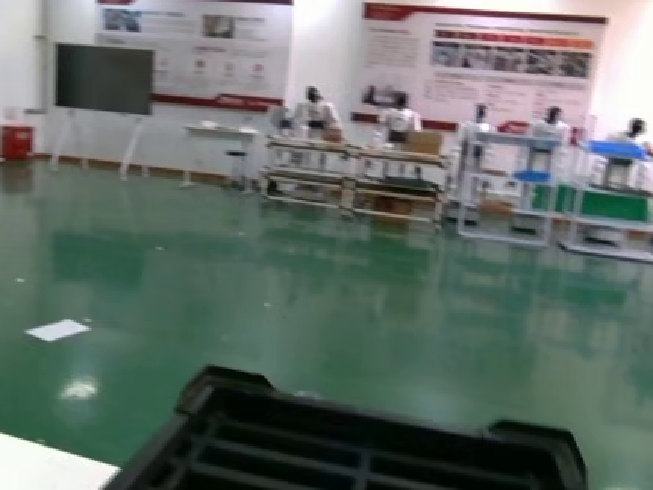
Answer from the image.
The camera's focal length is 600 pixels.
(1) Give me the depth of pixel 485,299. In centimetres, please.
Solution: approx. 409.8 centimetres
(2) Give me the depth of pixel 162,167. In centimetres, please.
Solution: approx. 723.3 centimetres
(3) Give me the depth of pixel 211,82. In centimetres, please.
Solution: approx. 701.6 centimetres
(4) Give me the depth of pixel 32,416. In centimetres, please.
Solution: approx. 203.2 centimetres
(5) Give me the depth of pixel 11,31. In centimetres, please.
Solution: approx. 717.1 centimetres
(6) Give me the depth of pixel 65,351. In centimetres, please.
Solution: approx. 257.0 centimetres
